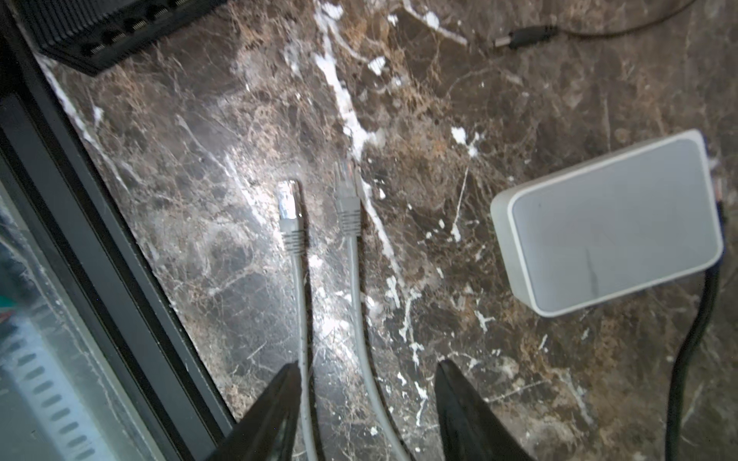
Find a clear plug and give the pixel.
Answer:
(346, 183)

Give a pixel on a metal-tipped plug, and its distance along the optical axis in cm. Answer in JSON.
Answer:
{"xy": [288, 204], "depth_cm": 15.7}

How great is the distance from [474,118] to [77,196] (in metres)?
0.26

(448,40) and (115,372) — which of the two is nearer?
(448,40)

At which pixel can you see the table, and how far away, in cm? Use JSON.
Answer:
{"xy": [519, 100], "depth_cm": 15.4}

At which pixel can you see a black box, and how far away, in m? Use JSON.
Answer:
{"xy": [108, 28], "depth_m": 0.142}

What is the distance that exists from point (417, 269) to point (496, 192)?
2.61 inches

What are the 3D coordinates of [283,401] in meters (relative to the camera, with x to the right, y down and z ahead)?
(-0.026, 0.050, 0.079)

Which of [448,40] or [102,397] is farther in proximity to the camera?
[102,397]

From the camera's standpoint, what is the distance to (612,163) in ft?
0.44

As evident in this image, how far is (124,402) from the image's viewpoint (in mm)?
182

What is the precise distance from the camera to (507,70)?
0.15 meters

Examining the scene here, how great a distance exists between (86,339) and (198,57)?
7.59 inches

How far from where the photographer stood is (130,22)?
145mm

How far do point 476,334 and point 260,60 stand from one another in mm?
212

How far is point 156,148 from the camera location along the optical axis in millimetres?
166

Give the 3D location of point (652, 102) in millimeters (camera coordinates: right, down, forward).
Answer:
(167, -69, 152)

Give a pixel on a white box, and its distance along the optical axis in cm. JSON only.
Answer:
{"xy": [611, 223], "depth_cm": 13.8}

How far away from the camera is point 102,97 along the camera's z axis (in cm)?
16.4

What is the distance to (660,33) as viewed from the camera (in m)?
0.15

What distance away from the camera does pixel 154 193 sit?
16.9cm
